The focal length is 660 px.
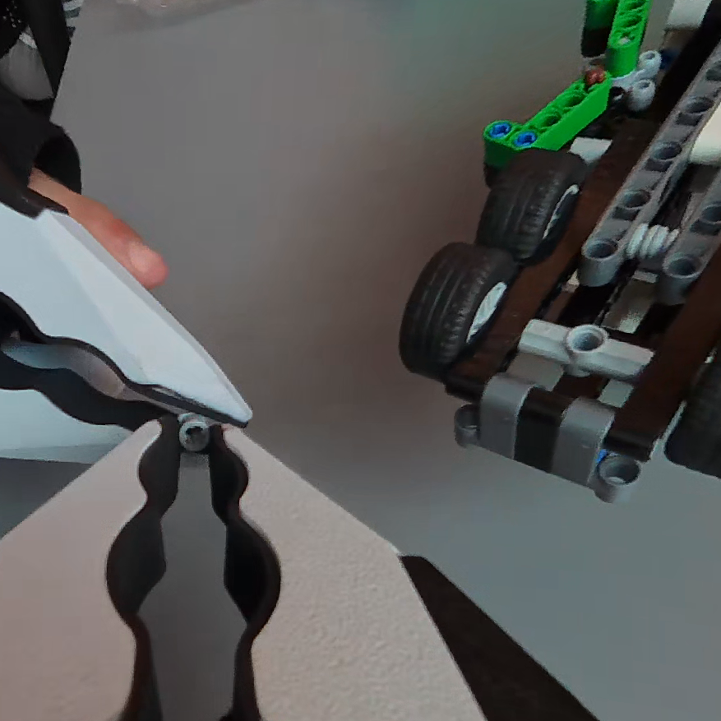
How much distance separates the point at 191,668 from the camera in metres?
0.19

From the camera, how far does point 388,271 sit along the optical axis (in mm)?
299

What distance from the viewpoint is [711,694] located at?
0.18 metres

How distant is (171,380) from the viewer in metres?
0.15

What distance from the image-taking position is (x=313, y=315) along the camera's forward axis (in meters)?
0.29

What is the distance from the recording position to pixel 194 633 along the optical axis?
0.20m

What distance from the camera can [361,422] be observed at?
249 mm

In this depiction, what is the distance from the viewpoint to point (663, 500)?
21.9 cm

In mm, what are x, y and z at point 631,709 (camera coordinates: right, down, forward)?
(69, 93, 179)

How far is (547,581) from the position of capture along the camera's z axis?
0.670ft
